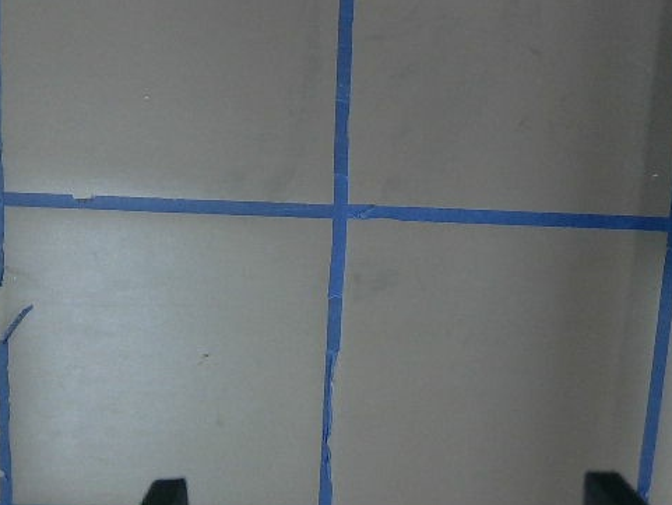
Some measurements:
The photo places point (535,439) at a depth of 0.49 metres.
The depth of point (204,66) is 0.45 metres.
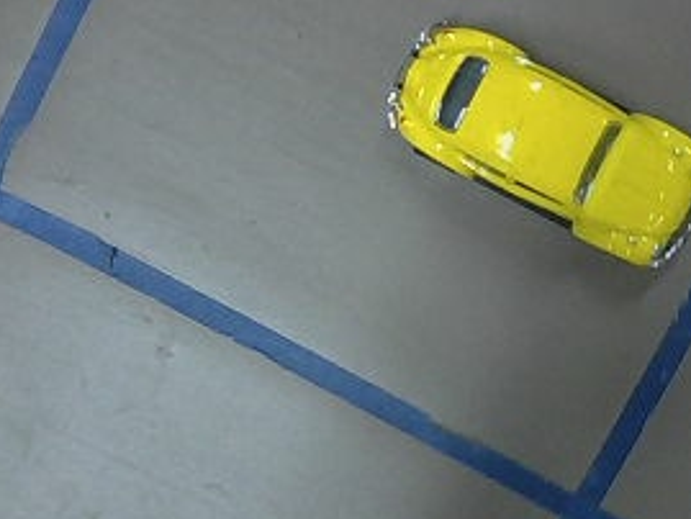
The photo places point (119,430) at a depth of 0.42 metres.
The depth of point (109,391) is 0.42 metres.
